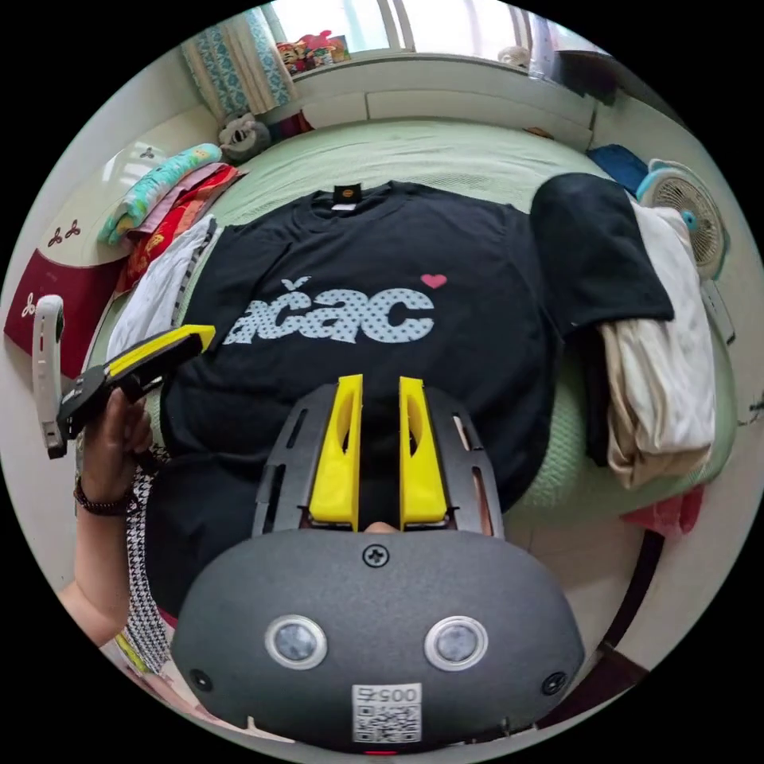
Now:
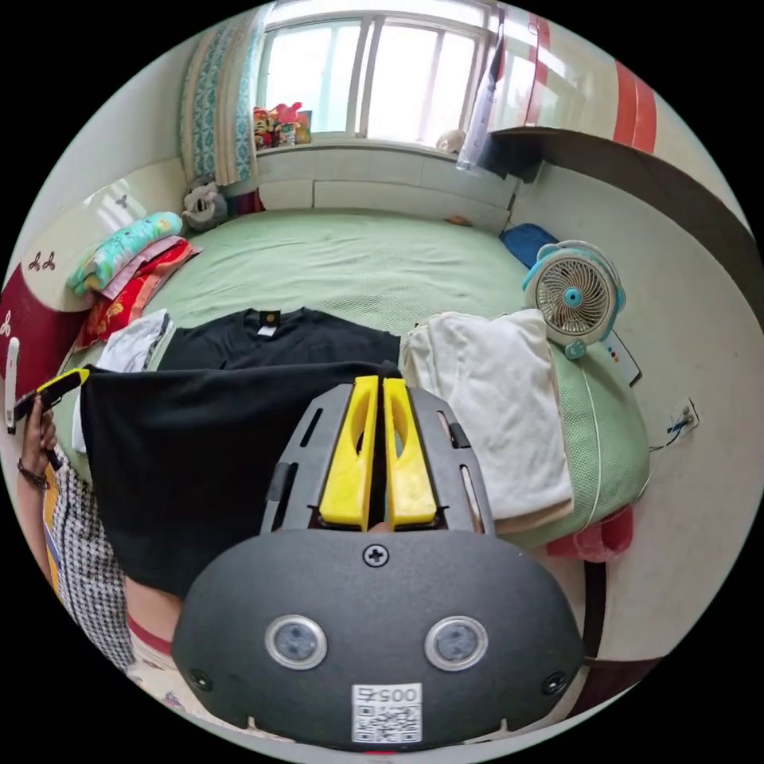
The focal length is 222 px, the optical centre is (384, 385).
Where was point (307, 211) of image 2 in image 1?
[363, 123]
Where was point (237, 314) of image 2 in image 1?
[302, 199]
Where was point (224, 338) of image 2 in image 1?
[286, 224]
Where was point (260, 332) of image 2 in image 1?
[335, 208]
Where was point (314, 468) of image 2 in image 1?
moved
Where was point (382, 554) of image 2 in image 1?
on the gripper
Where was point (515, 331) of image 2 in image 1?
[666, 224]
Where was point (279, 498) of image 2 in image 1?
on the gripper
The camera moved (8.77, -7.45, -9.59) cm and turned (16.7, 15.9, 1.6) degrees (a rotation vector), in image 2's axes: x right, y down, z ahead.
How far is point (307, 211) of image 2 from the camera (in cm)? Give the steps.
Match in image 1: (363, 123)
Lens distortion: too large to triangulate
Estimated depth: about 98.5 cm
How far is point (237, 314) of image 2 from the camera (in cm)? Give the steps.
Match in image 1: (302, 199)
Lens distortion: too large to triangulate
Estimated depth: about 42.4 cm
